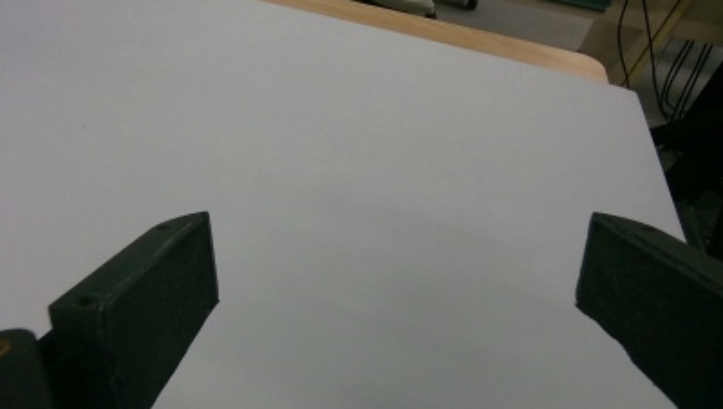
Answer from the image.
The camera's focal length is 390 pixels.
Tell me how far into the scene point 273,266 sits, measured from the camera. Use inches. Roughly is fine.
I'd say 7 inches.
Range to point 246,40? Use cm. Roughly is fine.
Its depth is about 32 centimeters.
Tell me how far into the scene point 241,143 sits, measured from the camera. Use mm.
The camera is 238 millimeters from point 241,143.
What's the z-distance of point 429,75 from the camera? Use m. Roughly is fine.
That's 0.31 meters.
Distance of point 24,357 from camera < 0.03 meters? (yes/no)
No
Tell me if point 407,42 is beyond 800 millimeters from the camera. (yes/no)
No
